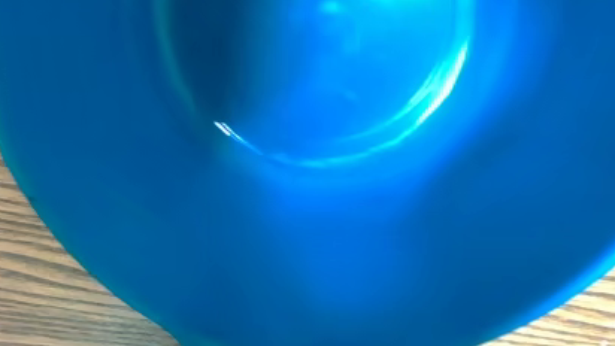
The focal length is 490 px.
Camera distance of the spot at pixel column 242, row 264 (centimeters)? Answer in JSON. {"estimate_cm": 8.0}
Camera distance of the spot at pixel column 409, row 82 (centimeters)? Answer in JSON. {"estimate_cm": 10.1}
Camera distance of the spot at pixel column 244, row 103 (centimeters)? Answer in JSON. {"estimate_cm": 10.0}
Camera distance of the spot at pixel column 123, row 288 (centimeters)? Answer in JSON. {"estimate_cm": 6.2}
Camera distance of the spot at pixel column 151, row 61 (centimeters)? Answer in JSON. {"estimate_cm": 9.1}
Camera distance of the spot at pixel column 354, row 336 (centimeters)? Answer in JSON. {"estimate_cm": 7.3}
